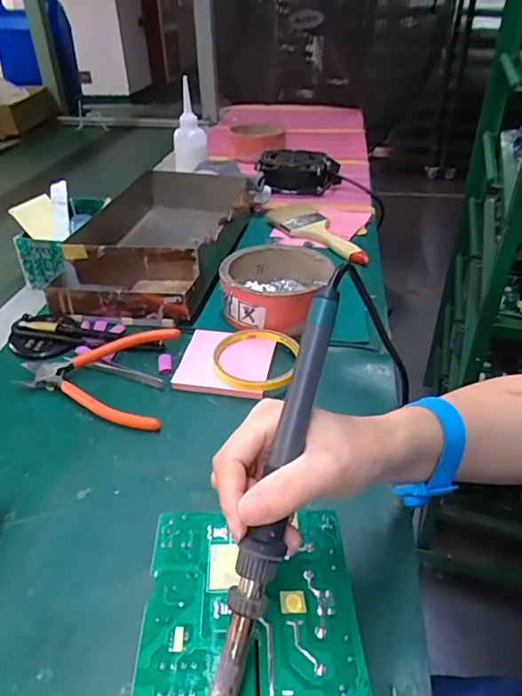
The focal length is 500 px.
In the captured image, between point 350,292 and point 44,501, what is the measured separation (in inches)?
15.77

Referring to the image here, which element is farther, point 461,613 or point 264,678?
point 461,613

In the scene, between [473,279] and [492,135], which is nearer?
[473,279]

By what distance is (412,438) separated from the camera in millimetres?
277

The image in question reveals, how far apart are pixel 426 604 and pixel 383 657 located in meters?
0.88

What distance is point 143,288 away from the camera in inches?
21.39

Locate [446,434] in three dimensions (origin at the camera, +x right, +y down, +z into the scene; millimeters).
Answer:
(110, 51, 297)

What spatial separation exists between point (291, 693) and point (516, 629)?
3.223 ft

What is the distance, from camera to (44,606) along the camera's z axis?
29.8cm

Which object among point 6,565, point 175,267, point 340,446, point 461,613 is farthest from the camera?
point 461,613

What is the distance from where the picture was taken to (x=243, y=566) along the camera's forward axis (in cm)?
22.8

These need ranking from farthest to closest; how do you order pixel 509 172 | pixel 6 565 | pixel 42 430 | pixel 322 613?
pixel 509 172, pixel 42 430, pixel 6 565, pixel 322 613

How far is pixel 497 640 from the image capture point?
3.252 ft

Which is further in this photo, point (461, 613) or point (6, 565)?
point (461, 613)

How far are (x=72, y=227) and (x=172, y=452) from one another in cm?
37.6

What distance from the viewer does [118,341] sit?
0.49 meters

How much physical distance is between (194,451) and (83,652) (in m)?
0.15

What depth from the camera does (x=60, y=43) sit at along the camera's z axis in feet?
4.17

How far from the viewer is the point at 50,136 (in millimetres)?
1361

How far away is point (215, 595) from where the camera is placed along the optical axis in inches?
10.97

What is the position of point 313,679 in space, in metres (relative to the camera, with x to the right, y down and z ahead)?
(0.026, 0.163, 0.246)

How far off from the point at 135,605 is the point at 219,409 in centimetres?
17.7

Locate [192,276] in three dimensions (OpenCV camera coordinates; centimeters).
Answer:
(-7.5, -7.7, 54.2)
